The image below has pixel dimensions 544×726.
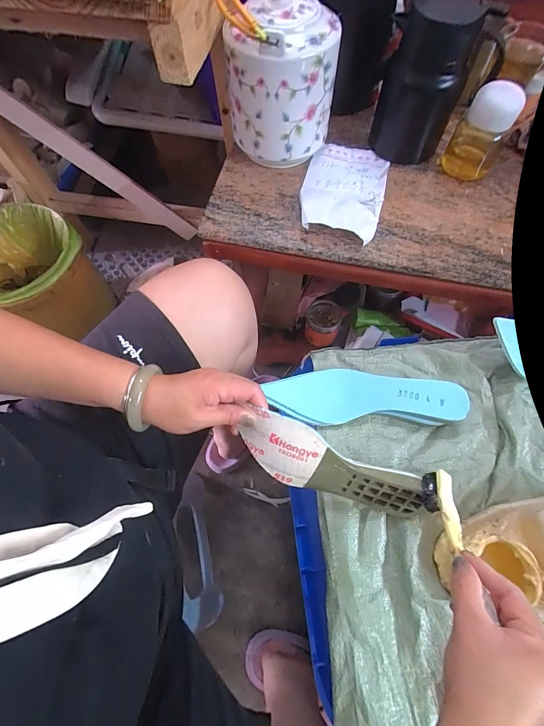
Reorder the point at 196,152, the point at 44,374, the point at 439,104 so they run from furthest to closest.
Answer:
1. the point at 196,152
2. the point at 439,104
3. the point at 44,374

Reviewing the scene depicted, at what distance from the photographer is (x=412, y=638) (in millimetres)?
340

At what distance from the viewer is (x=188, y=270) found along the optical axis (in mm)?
457

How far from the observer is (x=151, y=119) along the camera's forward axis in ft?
2.89

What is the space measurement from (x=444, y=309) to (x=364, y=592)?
2.338 ft

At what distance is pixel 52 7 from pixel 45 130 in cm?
43.6

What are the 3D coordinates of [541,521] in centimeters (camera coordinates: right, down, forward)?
(27.6, 16.2, 33.7)

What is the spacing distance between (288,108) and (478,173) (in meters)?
0.31

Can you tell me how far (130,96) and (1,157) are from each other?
39.3 cm

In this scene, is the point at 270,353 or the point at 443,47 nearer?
the point at 443,47

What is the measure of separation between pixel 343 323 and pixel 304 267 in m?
0.39

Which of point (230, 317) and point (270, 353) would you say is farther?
point (270, 353)

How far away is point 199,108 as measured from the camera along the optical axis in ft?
2.81

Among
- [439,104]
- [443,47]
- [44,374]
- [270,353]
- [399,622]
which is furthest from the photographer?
[270,353]

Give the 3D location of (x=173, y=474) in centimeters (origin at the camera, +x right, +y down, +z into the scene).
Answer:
(-11.7, 13.4, 39.4)

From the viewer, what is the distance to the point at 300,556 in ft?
1.68

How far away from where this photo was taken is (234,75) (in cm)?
44.1

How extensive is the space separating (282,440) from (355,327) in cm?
55.7

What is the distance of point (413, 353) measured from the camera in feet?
1.56

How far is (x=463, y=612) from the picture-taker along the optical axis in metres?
0.24

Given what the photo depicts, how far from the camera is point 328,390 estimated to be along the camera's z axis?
0.45 metres

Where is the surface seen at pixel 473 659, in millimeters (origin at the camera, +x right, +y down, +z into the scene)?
(136, 199, 221)

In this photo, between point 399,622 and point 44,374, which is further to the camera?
point 399,622
